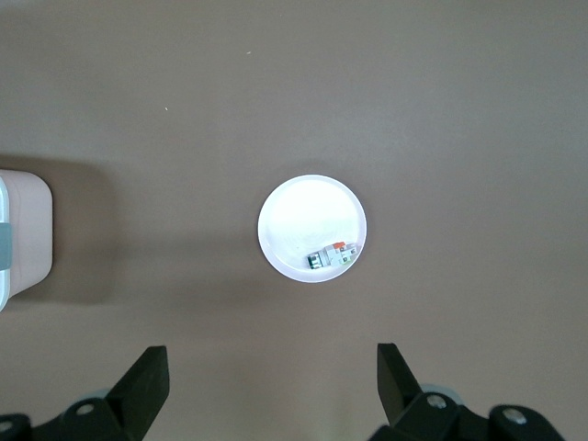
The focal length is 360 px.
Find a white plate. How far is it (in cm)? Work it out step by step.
Location: (310, 213)
Edge pixels: (258, 228), (366, 228)
Apparent size = 366 − 258 = 108 px
Real size ≈ 18.5 cm
Depth = focal length × real size ÷ apparent size = 360 × 18.5 ÷ 108 = 61.7 cm
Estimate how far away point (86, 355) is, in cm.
65.3
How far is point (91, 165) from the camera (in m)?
0.613
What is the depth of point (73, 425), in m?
0.097
